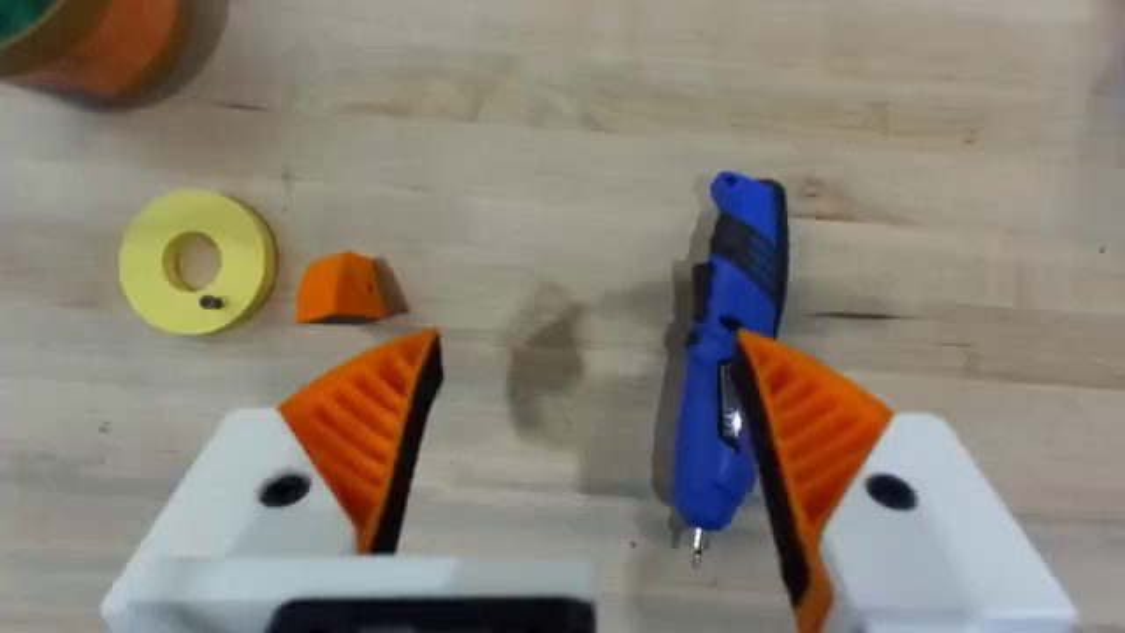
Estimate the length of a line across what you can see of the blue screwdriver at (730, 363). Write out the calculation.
Physical size ≈ 20.2 cm
Opposite edges: (714, 530), (749, 178)
Apparent size = √((749 - 714)² + (530 - 178)²) = 354 px
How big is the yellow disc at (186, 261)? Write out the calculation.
Physical size ≈ 9.3 cm
Opposite edges: (120, 261), (275, 261)
Apparent size = 275 - 120 = 155 px
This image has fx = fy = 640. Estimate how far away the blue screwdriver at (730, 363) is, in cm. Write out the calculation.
Depth = focal length × physical size / apparent size = 640 × 20.2 / 354 = 36.5 cm
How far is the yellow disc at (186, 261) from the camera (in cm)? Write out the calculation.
Depth = focal length × physical size / apparent size = 640 × 9.3 / 155 = 38.4 cm
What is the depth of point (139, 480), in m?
0.401
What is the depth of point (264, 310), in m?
0.404
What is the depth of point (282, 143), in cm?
40.8
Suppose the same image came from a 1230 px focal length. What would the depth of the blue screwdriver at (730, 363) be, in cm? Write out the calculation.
Depth = focal length × physical size / apparent size = 1230 × 20.2 / 354 = 70.2 cm
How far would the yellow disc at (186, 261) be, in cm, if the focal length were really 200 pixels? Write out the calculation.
Depth = focal length × physical size / apparent size = 200 × 9.3 / 155 = 12.0 cm
